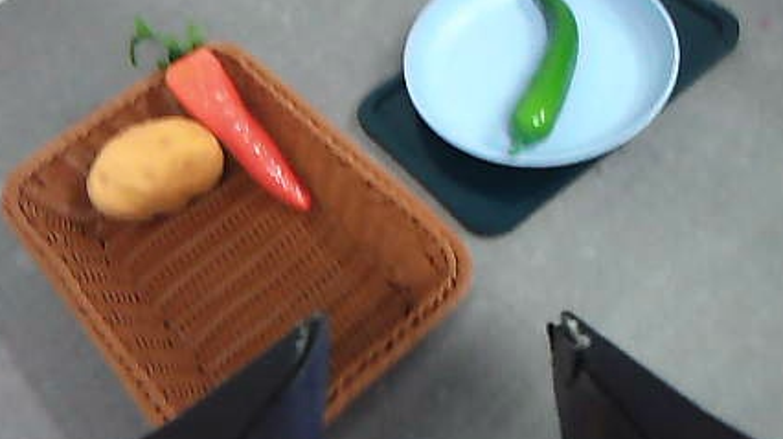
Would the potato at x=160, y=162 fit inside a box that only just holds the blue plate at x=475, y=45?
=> yes
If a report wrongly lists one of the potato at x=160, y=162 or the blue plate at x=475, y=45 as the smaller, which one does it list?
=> the blue plate
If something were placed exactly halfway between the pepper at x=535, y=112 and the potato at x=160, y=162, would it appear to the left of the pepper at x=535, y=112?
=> yes
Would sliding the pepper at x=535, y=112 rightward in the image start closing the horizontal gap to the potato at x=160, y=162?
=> no
